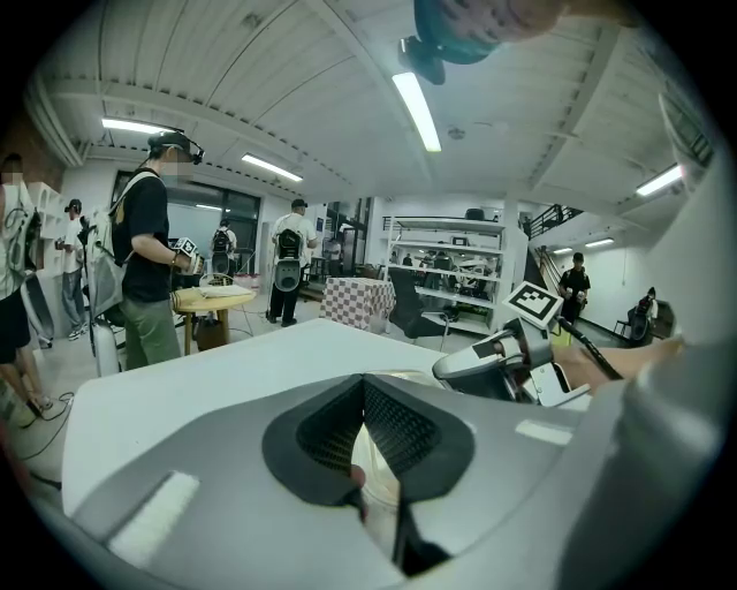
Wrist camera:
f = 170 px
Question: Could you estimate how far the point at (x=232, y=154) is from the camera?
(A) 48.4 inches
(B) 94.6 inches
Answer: (B)

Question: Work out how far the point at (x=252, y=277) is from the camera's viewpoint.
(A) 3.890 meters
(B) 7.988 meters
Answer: (A)

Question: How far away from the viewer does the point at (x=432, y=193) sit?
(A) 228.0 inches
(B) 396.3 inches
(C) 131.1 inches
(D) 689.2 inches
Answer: (C)

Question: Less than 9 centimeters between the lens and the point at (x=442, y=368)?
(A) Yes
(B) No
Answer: (B)

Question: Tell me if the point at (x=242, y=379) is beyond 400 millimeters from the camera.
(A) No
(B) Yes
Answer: (A)

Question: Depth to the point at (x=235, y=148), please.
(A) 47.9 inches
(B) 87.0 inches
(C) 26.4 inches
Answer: (B)

